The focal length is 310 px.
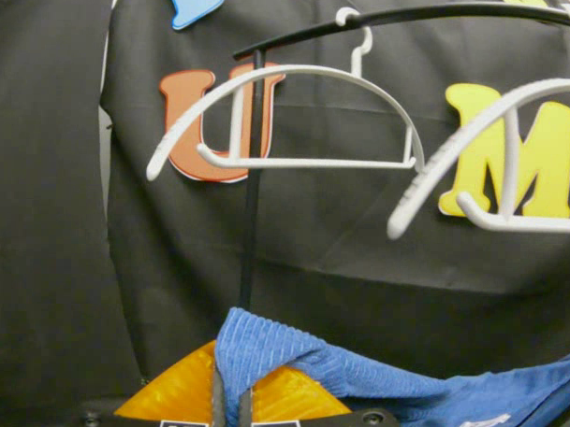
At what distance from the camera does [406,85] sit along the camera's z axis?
0.449 m

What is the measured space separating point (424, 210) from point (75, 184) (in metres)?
0.694

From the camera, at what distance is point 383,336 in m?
0.538

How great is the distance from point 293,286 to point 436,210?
30.9 cm

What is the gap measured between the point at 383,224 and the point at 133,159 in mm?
550

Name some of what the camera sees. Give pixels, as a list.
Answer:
- blue garment (431, 403)
- dark rail (431, 15)

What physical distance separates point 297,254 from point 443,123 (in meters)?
0.377

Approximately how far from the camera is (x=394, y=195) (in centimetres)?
47.9

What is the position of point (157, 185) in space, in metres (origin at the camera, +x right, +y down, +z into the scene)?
(-0.276, -0.070, 0.606)

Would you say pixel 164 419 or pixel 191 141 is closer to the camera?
pixel 164 419

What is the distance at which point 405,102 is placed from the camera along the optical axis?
454mm

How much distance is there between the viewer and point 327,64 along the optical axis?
1.614ft

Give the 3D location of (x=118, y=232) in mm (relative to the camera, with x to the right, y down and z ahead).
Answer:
(-402, 53, 643)

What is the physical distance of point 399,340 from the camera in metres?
0.532

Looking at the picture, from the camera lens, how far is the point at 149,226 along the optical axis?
2.186 feet

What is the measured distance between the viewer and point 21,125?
1.299 ft

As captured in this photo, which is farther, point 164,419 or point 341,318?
point 341,318

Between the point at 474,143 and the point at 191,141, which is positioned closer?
the point at 474,143
